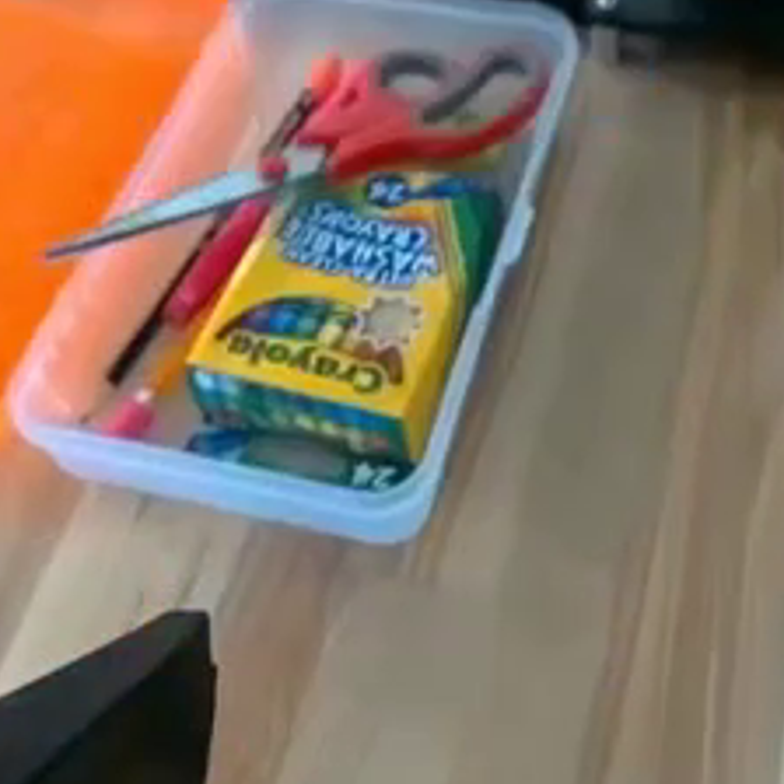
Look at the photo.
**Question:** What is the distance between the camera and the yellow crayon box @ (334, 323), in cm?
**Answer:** roughly 36 cm

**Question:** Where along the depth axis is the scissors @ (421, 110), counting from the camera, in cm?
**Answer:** roughly 42 cm

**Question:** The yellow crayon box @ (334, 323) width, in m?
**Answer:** roughly 0.08 m

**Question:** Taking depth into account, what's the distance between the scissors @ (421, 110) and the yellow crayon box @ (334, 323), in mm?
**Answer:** roughly 109 mm

